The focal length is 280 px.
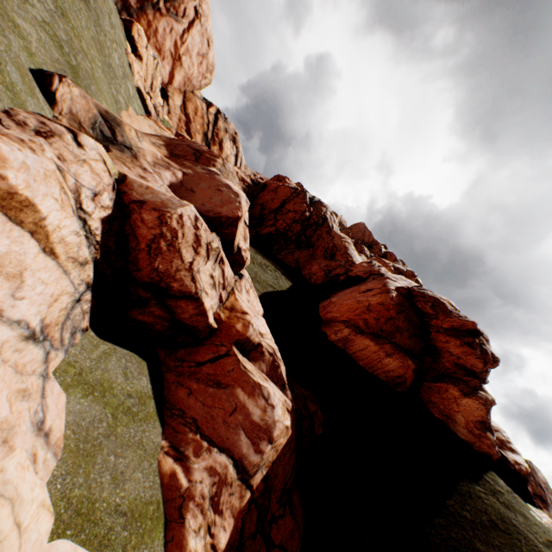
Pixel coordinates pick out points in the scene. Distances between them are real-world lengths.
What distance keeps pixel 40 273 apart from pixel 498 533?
66.7 feet

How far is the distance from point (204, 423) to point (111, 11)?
2991 centimetres

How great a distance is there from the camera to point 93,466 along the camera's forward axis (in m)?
6.82

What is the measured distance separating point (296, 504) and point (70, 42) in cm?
2323

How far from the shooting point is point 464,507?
1312cm

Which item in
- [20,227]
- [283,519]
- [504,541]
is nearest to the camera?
[20,227]

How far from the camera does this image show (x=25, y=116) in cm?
809

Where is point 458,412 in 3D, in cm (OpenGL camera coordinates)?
(1181, -885, -1788)

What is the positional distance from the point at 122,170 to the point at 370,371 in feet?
64.0

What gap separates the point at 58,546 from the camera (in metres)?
5.44

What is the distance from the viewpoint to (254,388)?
11383mm

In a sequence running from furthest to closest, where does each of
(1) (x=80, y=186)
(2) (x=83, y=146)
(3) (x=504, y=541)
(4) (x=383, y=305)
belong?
(4) (x=383, y=305)
(3) (x=504, y=541)
(2) (x=83, y=146)
(1) (x=80, y=186)

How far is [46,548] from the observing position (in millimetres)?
5273

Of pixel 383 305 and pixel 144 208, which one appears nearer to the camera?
pixel 144 208

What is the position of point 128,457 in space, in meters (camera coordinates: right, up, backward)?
(-4.12, -5.09, -7.73)

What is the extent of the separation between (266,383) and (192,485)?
448cm

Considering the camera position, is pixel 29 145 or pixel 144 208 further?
pixel 144 208

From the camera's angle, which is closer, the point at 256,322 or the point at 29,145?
the point at 29,145

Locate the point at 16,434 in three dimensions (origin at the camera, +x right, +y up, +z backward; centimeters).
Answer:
(-514, -314, -547)

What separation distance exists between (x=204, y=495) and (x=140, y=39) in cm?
4388

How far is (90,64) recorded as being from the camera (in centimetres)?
1487

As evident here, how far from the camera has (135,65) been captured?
86.0ft

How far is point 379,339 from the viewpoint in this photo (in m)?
20.7
